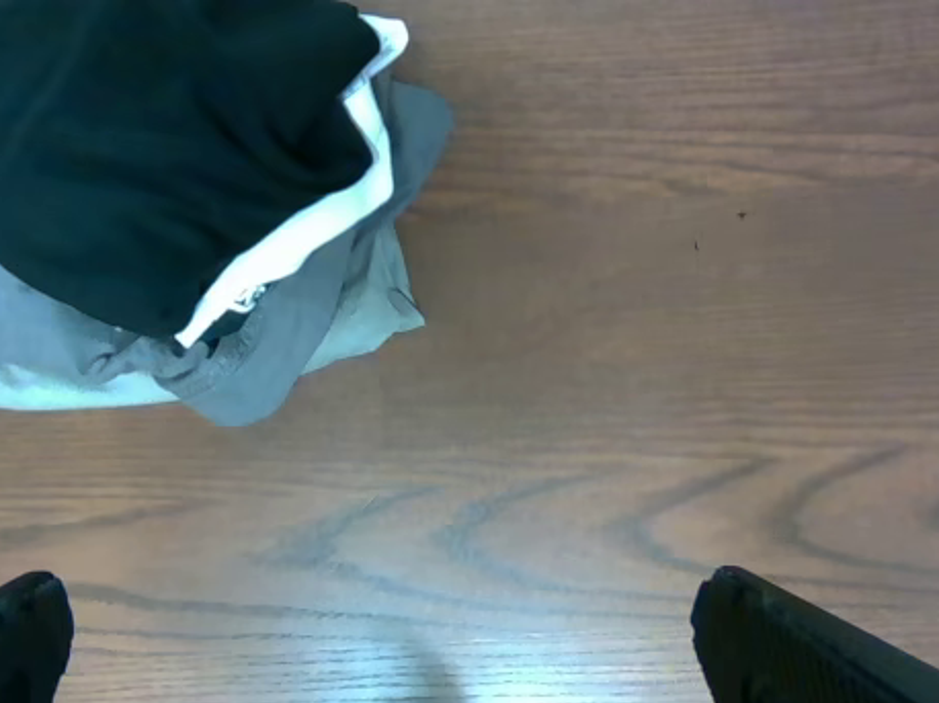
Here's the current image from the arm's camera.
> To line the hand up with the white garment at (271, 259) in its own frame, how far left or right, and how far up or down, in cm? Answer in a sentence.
It's 5.9 centimetres left and 3.0 centimetres down in the gripper's frame.
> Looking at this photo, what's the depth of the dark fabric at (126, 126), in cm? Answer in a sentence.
The picture puts the dark fabric at (126, 126) at a depth of 28.4 centimetres.
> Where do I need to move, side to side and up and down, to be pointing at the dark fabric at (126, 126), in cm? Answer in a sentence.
In the plane at right angles to the fingers, the tool must move to align with the dark fabric at (126, 126) by 11.0 centimetres left and 4.1 centimetres up.
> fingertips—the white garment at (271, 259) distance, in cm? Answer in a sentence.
The white garment at (271, 259) lies roughly 27.6 centimetres from the fingertips.
